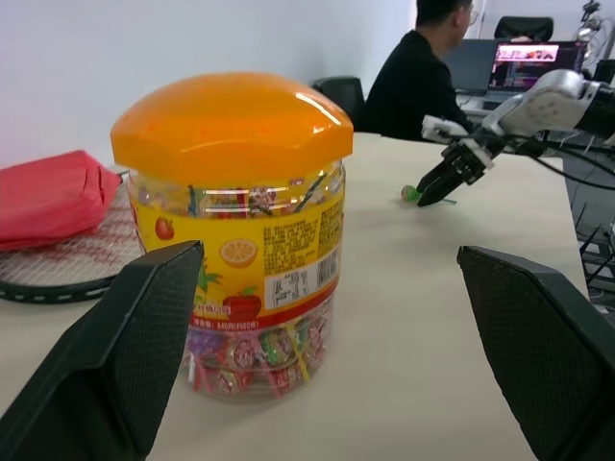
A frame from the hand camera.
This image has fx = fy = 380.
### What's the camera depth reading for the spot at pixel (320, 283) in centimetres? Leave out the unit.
22.6

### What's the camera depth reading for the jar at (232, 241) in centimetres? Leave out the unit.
18.8

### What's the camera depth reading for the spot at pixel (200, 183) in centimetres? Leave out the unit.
17.5

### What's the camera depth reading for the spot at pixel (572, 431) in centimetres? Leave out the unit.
6.1

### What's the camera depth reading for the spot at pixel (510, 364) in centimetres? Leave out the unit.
7.7

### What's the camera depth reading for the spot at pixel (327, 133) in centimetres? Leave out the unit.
18.5

